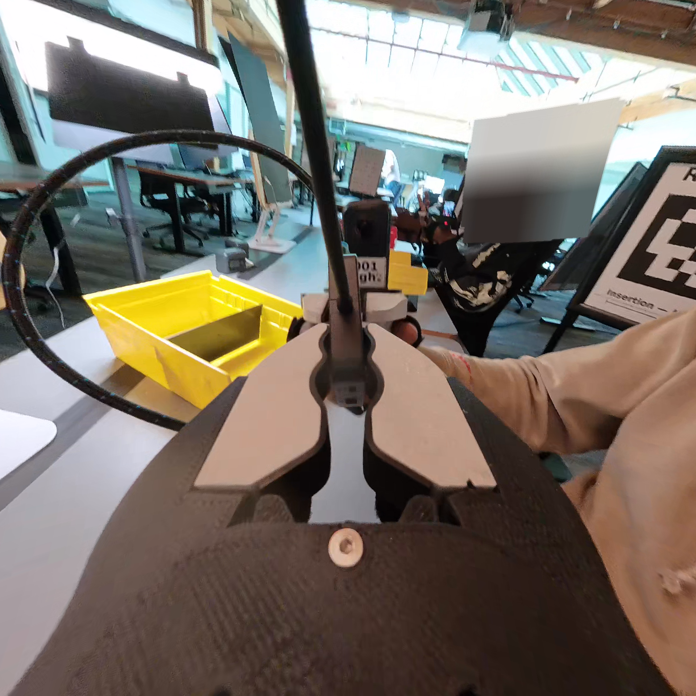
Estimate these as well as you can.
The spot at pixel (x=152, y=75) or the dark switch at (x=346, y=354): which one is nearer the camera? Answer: dark switch at (x=346, y=354)
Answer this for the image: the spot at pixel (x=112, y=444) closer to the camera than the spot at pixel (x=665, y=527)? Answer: No
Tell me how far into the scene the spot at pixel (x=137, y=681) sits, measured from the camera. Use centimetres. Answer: 3.7
